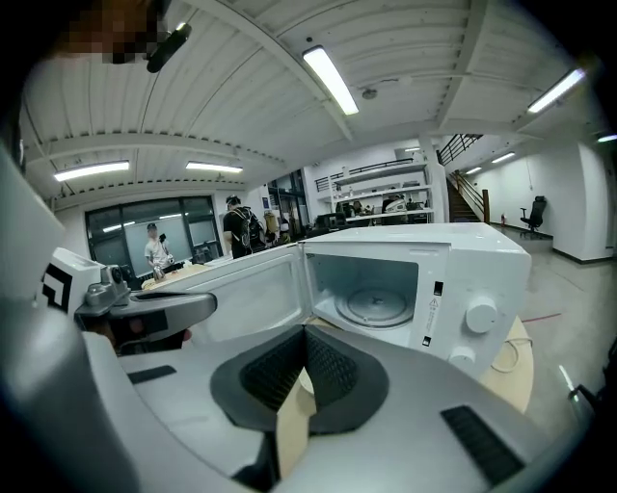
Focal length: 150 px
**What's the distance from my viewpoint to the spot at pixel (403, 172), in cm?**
It's about 241.2 centimeters away.

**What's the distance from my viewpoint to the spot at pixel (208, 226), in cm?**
It's about 382.8 centimeters away.

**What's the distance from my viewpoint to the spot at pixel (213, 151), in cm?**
It's about 204.7 centimeters away.

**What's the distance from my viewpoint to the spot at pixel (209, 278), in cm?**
It's about 25.4 centimeters away.

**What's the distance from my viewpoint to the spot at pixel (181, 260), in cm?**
It's about 323.1 centimeters away.

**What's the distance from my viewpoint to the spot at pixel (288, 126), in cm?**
It's about 213.5 centimeters away.

